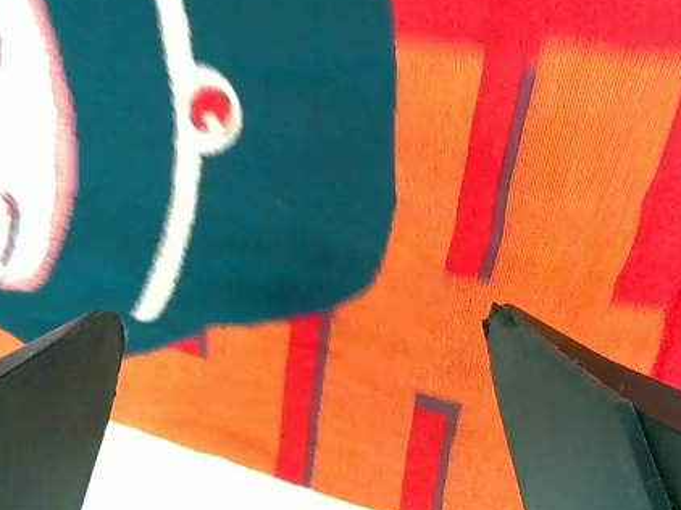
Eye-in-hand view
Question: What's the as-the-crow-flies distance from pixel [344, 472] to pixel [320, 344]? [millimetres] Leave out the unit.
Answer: 57

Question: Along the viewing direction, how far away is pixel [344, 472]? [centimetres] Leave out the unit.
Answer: 26.5

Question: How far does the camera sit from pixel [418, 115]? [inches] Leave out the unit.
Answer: 8.3

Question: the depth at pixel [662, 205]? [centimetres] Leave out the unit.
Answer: 19.6

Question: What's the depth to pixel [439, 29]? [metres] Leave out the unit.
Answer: 0.202

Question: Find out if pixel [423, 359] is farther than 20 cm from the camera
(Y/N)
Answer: Y

